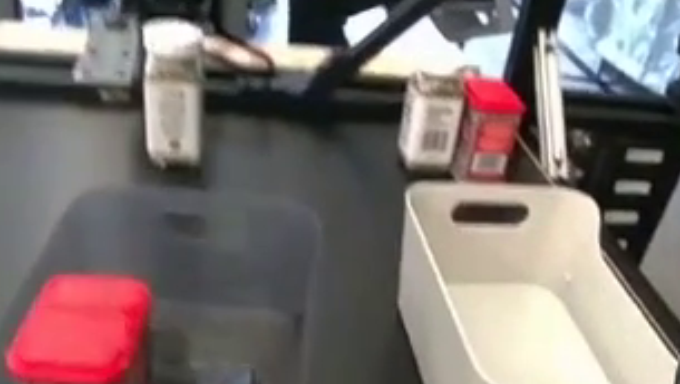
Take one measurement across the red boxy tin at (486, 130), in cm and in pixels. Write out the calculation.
True size ≈ 4.8 cm
Edge pixels: (463, 127), (516, 134)
Size in pixels = √((516 - 463)² + (134 - 127)²) = 53 px
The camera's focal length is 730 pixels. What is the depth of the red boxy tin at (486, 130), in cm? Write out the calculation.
Distance = focal length · true size / size in pixels = 730 · 4.8 / 53 = 66.1 cm
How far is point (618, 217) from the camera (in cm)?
90.3
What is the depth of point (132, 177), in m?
0.58
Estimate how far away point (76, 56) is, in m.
0.71
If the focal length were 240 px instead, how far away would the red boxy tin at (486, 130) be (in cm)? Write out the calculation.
Distance = focal length · true size / size in pixels = 240 · 4.8 / 53 = 21.7 cm
